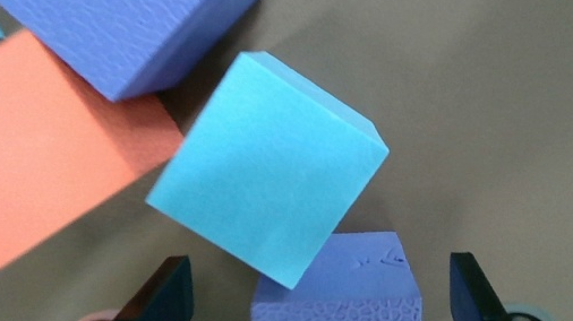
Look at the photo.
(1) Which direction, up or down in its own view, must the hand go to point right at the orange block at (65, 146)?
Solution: up
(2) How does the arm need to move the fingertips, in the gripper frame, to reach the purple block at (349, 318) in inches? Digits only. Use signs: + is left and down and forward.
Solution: (-0.4, +0.5, -0.7)
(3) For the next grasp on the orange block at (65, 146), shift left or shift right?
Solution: left
